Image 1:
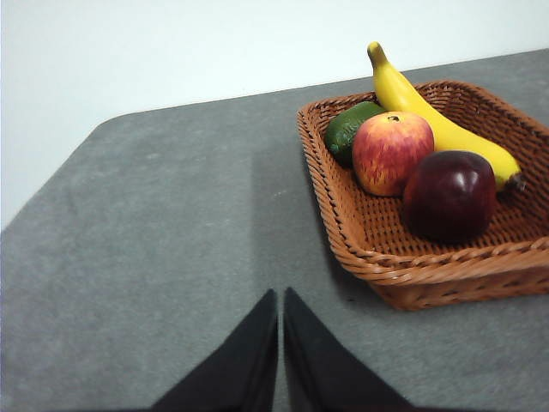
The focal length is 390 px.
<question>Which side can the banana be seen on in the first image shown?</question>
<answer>right</answer>
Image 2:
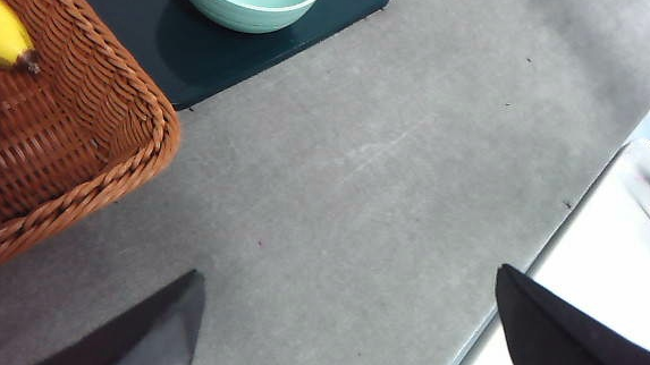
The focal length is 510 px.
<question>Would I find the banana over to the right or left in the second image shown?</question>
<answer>left</answer>
